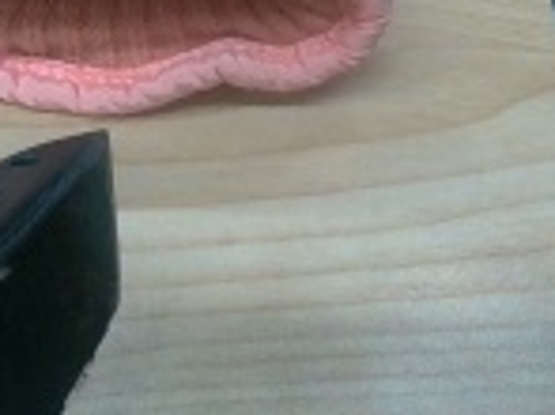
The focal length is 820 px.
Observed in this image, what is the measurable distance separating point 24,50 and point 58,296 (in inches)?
3.54

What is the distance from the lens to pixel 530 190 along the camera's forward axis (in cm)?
15.1

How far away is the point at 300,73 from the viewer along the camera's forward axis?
0.502 feet

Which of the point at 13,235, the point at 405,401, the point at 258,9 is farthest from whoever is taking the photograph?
the point at 258,9

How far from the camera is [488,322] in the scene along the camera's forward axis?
134 millimetres

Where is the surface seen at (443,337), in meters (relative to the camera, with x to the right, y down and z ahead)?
(0.027, 0.021, 0.132)

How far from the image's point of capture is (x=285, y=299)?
5.39 inches

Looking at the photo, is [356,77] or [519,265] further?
[356,77]

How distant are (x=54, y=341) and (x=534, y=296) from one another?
86 millimetres

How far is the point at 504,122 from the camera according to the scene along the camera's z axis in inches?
6.33

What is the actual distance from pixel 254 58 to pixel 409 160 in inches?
1.37

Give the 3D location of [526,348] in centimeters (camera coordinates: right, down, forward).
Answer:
(4.0, 2.3, 13.1)

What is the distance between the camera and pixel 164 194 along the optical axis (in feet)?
0.491

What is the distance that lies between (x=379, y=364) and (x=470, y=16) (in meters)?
0.089

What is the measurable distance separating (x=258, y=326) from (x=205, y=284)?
1.2 centimetres

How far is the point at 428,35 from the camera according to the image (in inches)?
6.97

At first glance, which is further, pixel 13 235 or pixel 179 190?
pixel 179 190

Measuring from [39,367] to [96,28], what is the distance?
0.300 feet

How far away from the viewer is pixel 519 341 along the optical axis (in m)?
0.132

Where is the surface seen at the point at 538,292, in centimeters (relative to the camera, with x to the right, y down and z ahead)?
(4.4, 1.4, 13.7)

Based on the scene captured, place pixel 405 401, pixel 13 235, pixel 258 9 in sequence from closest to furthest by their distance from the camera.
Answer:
pixel 13 235, pixel 405 401, pixel 258 9

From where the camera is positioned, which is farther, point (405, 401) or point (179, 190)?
point (179, 190)

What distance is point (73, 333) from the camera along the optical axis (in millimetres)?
84
